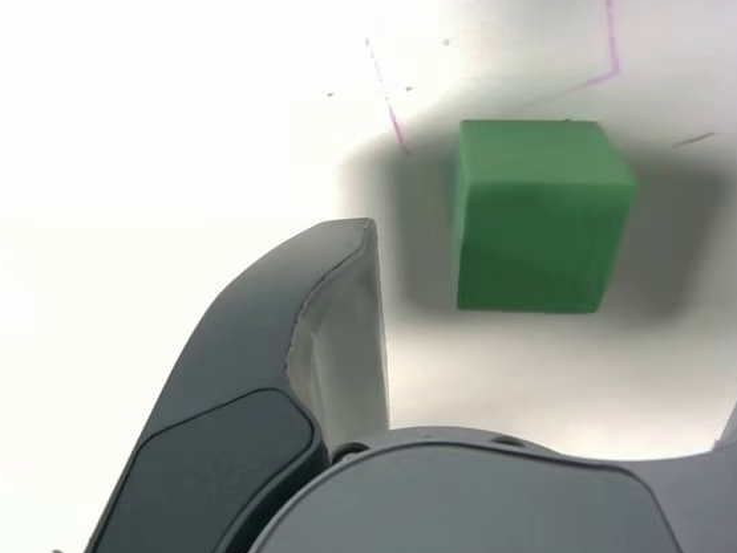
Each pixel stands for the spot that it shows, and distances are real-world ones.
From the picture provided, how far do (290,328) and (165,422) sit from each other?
24mm

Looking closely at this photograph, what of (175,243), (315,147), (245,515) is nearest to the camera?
(245,515)

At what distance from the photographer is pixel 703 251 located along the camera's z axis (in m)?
0.170

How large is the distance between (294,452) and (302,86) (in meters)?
0.116

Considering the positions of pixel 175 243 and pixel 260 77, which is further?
pixel 175 243

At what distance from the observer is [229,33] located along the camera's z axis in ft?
0.474

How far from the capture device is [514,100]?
0.147 meters

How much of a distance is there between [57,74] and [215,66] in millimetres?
51

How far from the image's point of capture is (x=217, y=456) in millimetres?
68

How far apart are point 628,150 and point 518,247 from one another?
2.17 inches

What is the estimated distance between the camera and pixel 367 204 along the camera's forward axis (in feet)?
0.569

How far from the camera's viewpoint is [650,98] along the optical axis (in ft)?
0.468

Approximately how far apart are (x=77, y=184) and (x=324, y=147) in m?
0.090

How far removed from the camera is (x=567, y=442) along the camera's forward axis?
0.781ft

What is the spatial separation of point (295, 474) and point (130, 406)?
22.4cm

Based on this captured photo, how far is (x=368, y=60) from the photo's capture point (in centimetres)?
14.5

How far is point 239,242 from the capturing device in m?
0.188

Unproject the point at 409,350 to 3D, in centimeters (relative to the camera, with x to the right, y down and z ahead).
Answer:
(1.7, 3.0, 21.3)

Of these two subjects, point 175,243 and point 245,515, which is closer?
point 245,515

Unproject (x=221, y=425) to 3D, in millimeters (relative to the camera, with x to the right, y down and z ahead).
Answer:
(-20, 21, 72)

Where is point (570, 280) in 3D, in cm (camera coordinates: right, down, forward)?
(5.2, 0.1, 13.3)

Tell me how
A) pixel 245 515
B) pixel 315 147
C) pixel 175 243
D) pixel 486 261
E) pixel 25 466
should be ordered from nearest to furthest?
pixel 245 515 < pixel 486 261 < pixel 315 147 < pixel 175 243 < pixel 25 466

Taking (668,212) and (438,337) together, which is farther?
(438,337)
